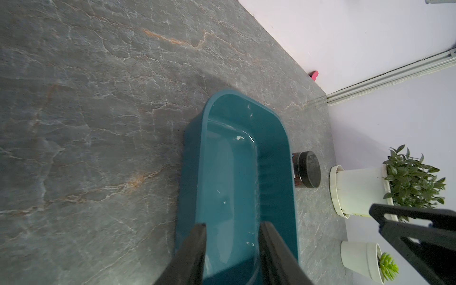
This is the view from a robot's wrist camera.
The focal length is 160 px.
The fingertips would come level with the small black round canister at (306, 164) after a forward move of 7.4 inches.
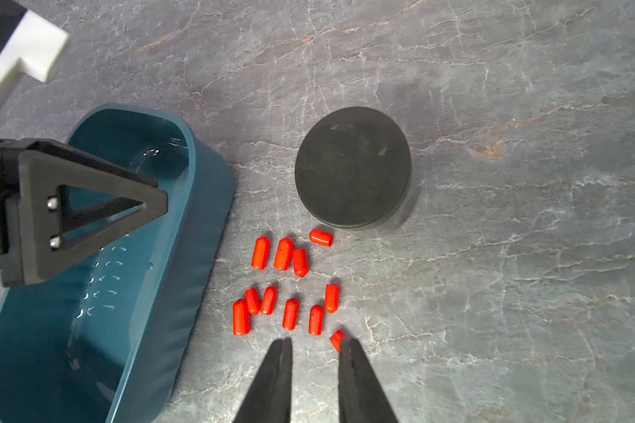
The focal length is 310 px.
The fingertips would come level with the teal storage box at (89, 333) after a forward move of 5.6 inches.
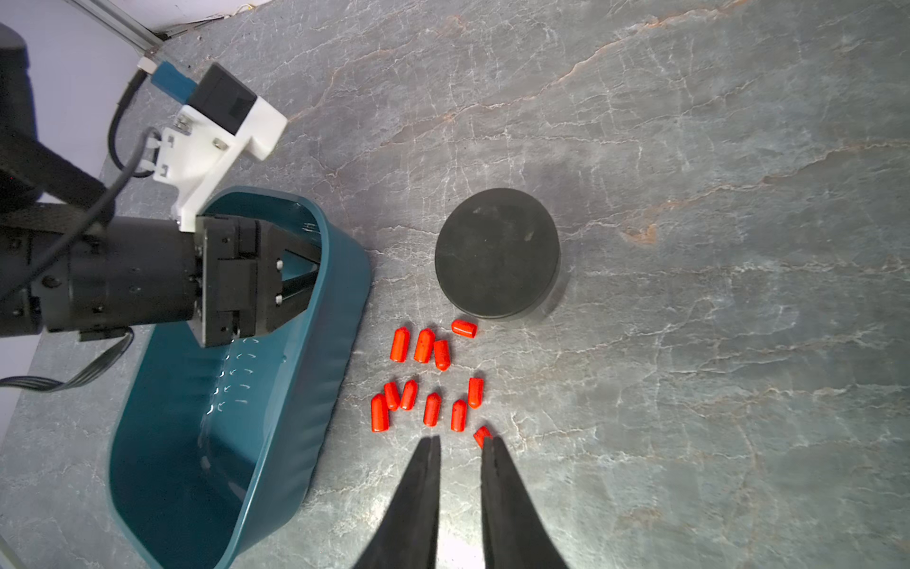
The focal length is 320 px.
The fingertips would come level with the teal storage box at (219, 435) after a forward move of 5.4 inches.
